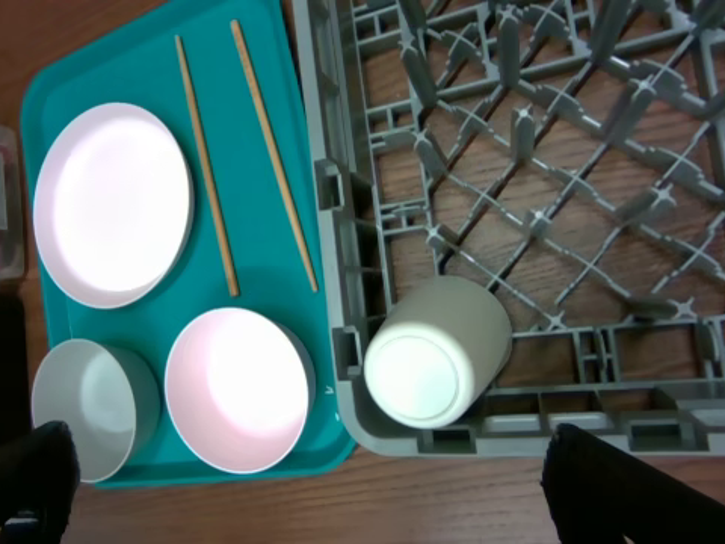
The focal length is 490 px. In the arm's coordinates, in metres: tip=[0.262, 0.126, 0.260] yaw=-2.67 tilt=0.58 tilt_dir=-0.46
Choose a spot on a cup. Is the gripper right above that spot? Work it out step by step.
Cup: pixel (434, 355)
Where the gripper would land: (424, 350)
Offset right in the image ≈ 0.004 m
Offset up in the image ≈ -0.002 m
Image right, in the arm's axes = (cos(yaw), sin(yaw)) = (cos(-2.67), sin(-2.67)) = (-0.891, -0.454)
Image up, in the arm's axes = (-sin(yaw), cos(yaw)) = (0.454, -0.891)
Move = offset right · image right + offset up · image up = 0.004 · (-0.891, -0.454) + (-0.002) · (0.454, -0.891) = (-0.004, 0.000) m
New position = tip + move = (0.262, 0.126) + (-0.004, 0.000) = (0.258, 0.126) m
Length of the move = √((-0.004)² + 0.000²) = 0.004 m
Lined up (within 0.02 m)? 0.004 < 0.02, so yes
